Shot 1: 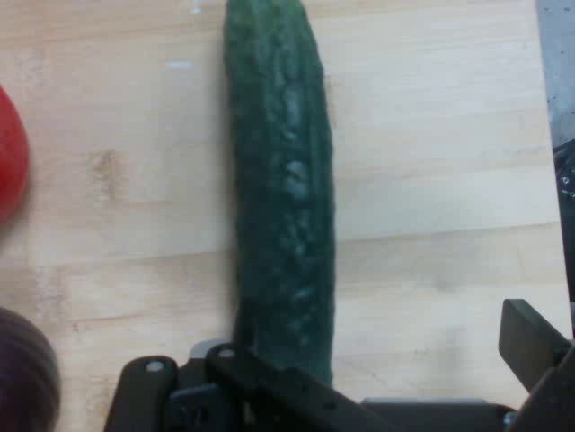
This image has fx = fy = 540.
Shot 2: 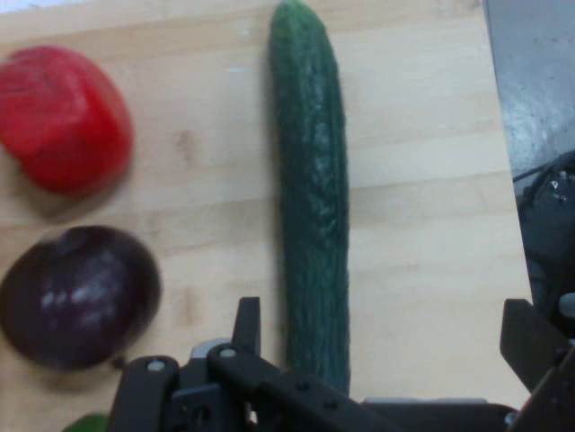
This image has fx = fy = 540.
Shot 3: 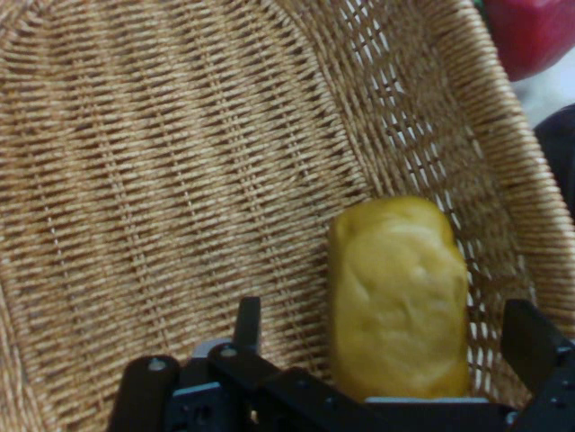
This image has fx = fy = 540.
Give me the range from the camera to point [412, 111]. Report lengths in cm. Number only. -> 24.6
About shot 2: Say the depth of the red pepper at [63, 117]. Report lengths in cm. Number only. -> 27.2
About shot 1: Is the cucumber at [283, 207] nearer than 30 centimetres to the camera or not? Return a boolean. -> True
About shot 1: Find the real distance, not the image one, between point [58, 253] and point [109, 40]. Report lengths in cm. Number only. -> 9.5
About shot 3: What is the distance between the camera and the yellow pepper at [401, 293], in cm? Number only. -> 20.2
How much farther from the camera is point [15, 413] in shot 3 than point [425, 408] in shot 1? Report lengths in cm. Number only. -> 12.1
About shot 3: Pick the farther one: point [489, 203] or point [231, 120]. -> point [231, 120]
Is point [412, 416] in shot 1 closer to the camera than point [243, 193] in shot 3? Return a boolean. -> True
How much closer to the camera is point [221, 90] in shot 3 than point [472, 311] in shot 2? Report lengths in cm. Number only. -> 4.3
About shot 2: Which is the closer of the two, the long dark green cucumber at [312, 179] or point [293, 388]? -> point [293, 388]
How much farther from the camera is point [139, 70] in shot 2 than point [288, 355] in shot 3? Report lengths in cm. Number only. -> 9.4
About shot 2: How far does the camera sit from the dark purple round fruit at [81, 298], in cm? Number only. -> 25.5
